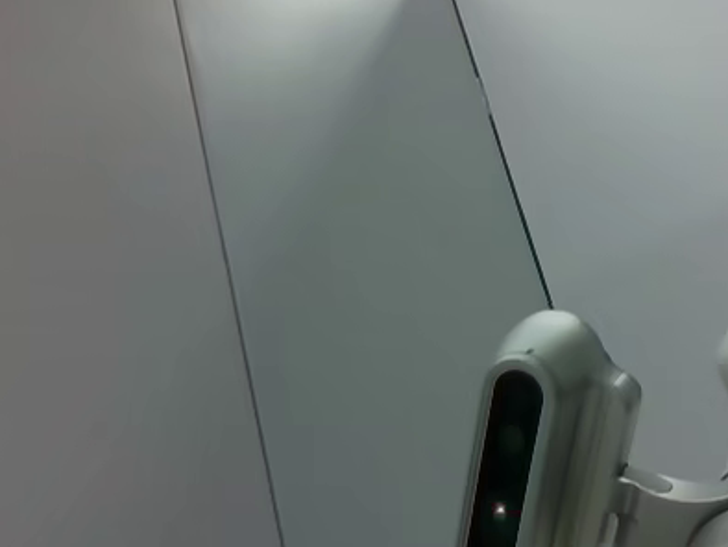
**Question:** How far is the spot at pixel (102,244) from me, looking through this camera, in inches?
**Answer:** 25.4 inches

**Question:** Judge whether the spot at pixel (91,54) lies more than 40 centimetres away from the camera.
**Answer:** yes

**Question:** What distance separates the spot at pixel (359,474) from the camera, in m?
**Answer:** 0.715 metres

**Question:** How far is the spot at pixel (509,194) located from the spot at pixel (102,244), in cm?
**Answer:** 49.0 centimetres

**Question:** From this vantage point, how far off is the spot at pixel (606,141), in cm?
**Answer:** 100.4 centimetres

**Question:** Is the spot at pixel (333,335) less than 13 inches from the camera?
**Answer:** no

